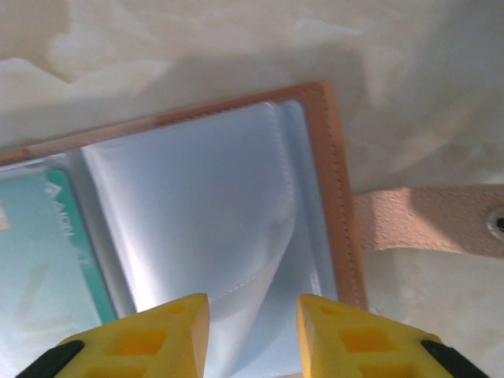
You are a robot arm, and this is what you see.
If the photo were flipped vertically, which side would the teal card located at (47,245) be on, right or left?
(a) left
(b) right
(a) left
Would someone who claims the teal card located at (47,245) lies right of the image centre be mistaken?
(a) yes
(b) no
(a) yes
